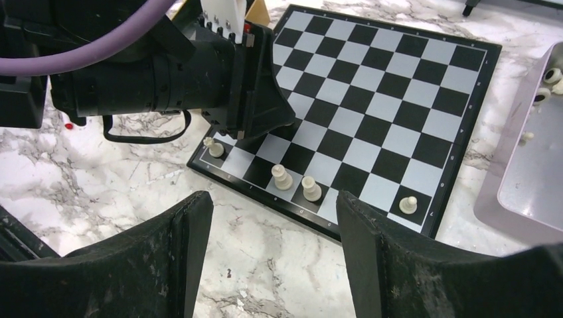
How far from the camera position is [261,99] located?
273 millimetres

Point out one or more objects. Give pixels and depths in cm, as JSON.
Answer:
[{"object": "board", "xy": [391, 99], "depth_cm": 32.9}, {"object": "marble counter", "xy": [119, 179], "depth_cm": 38.8}]

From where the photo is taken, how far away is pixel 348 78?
35.3cm

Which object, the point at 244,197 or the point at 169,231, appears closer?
the point at 169,231

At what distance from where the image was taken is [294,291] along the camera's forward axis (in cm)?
28.8

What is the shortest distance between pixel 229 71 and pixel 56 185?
1.144ft

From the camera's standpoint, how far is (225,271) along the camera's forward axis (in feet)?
1.019

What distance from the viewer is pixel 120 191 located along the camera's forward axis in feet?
1.245

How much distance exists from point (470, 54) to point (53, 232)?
56.8 centimetres

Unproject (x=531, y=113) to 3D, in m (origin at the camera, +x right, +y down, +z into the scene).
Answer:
(0.266, -0.050, 0.304)

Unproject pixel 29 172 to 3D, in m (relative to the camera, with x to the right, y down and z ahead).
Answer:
(-0.381, 0.018, 0.428)

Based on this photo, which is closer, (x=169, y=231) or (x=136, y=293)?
(x=136, y=293)

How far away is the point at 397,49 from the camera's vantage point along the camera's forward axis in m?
0.355

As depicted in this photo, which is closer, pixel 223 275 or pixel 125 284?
pixel 125 284

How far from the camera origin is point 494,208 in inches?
9.67

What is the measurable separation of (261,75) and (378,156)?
0.488 feet

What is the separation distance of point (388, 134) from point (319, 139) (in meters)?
0.076

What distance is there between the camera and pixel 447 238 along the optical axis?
27.8 cm
